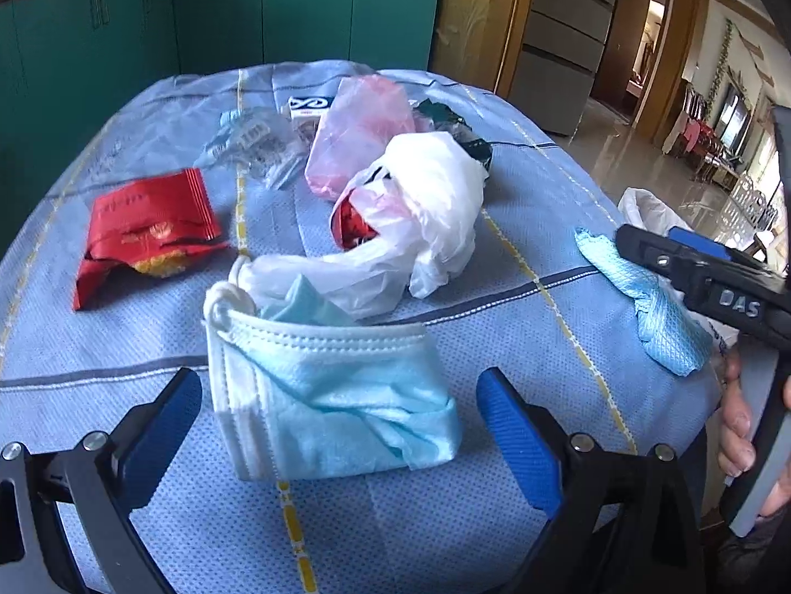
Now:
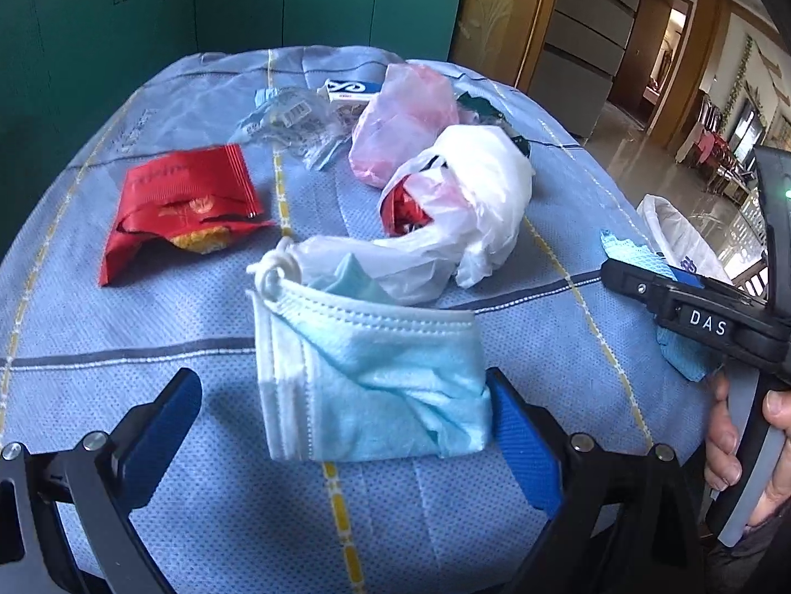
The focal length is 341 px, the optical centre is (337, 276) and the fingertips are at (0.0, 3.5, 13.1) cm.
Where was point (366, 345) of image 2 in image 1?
[316, 368]
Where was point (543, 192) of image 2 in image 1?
[512, 195]
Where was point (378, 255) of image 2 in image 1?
[326, 271]
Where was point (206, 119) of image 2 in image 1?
[176, 143]
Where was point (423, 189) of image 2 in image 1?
[366, 202]
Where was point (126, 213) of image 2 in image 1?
[93, 241]
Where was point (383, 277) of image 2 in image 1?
[333, 293]
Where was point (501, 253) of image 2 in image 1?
[456, 260]
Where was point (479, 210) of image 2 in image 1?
[423, 219]
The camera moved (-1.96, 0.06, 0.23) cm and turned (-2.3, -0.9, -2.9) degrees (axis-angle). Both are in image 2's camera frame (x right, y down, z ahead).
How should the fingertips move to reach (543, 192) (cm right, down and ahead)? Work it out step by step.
In image 1: (512, 195)
Lens distortion: too large to triangulate
Estimated depth ≈ 23.1 cm
Right of the camera ≈ 16.5 cm
Down from the camera ≈ -6.7 cm
Offset = (right, down, depth) - fingertips = (16.5, -6.7, 23.1) - (0.0, 3.5, 13.1) = (16.5, -10.2, 10.0) cm
Between the fingers? no
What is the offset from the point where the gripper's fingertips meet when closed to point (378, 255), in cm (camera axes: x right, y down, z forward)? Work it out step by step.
In image 1: (326, 271)
Lens distortion: small
Without the rotation = (326, 271) rotated by (2.3, 0.9, 2.9) degrees = (332, 257)
Parallax in x = 332 - 378 = -46 px
Pixels from centre = 332 - 337 = -5 px
Depth = (focal length · move right - pixels from centre · move ahead) / parallax = (341 · (-1.96) - (-5) · 0.23) / (-46) = (-668.36 - (-1.15)) / (-46) = -667.21 / (-46) = 14.5 cm
Right of the camera = (x - centre x) · depth / focal length = (378 - 337) · 14.5 / 341 = 1.7 cm
Down from the camera = (y - centre y) · depth / focal length = (255 - 276) · 14.5 / 341 = -0.9 cm
Offset = (right, down, depth) - fingertips = (1.7, -0.9, 14.5) - (0.0, 3.5, 13.1) = (1.7, -4.4, 1.4) cm
Between the fingers? no
